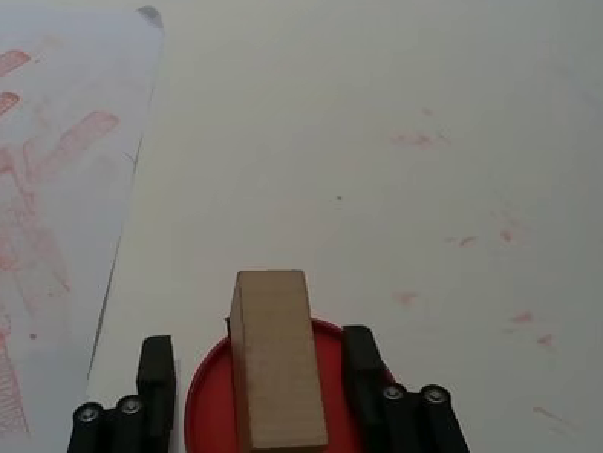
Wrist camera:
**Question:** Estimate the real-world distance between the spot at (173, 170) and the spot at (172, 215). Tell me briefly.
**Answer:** Approximately 2.0 cm.

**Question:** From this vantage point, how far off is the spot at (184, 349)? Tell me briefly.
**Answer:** The camera is 18.9 cm from the spot at (184, 349).

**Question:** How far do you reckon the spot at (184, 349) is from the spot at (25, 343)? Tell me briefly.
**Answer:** Estimated: 5.0 cm.

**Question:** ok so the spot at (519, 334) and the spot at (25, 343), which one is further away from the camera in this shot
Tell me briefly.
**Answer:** The spot at (519, 334) is further away.

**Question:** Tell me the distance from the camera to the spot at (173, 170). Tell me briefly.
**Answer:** Depth: 22.6 cm.

